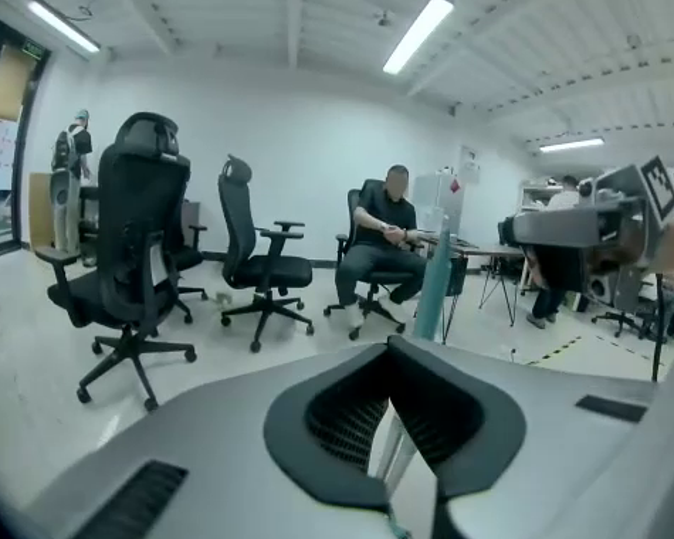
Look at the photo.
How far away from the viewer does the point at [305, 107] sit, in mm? 2344 mm
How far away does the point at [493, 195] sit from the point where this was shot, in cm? 297.1 cm
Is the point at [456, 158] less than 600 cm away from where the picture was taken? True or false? true
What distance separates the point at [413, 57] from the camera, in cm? 170.5 cm
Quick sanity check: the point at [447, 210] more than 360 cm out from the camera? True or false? false
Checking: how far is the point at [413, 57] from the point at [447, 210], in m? 2.045 m
